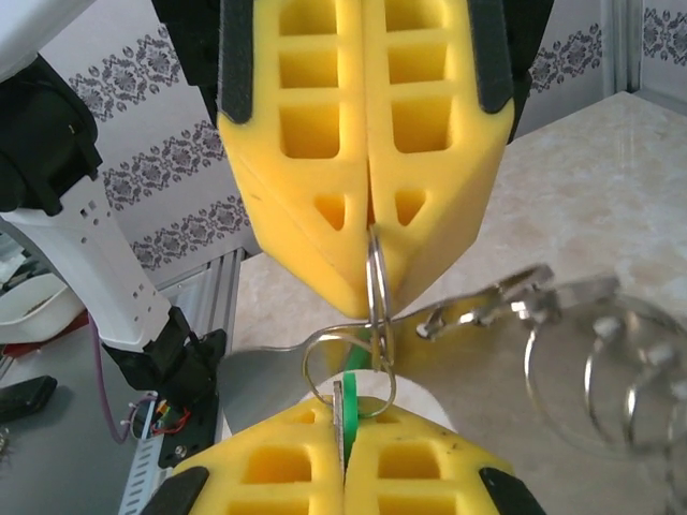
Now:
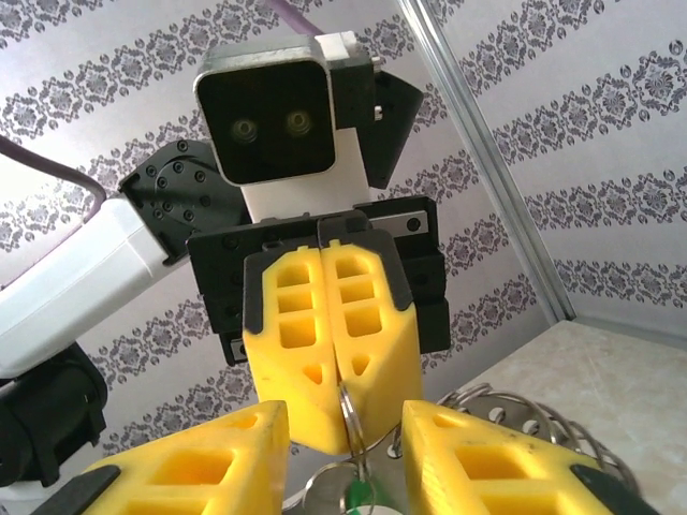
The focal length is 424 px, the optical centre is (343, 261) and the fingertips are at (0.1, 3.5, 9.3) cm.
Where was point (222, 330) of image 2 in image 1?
[201, 83]
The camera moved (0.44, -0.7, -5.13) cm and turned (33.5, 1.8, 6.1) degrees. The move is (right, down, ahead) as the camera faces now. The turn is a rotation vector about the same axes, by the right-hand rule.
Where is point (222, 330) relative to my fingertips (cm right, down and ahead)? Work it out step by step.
Match in image 1: (201, 83)
Lens distortion: small
With the camera's turn undone = (201, 83) rotated by (-33.5, -1.8, -6.1) degrees = (189, 356)
Disparity in x = 189 - 222 = -33 px
Pixels from centre = 189 - 343 = -154 px
Depth = (focal length × move right - pixels from centre × move ahead) / disparity = (424 × 0.44 - (-154) × (-5.13)) / (-33) = (186.56 - 790.02) / (-33) = -603.46 / (-33) = 18.3 cm
Right of the camera = (x - centre x) × depth / focal length = (222 - 343) × 18.3 / 424 = -5.2 cm
Down from the camera = (y - centre y) × depth / focal length = (330 - 261) × 18.3 / 424 = 3.0 cm
From the fingertips = (right, down, depth) - fingertips = (-5.2, 3.0, 18.3) - (0.1, 3.5, 9.3) = (-5.3, -0.5, 9.0) cm
Would closing now pinch that exact spot? no
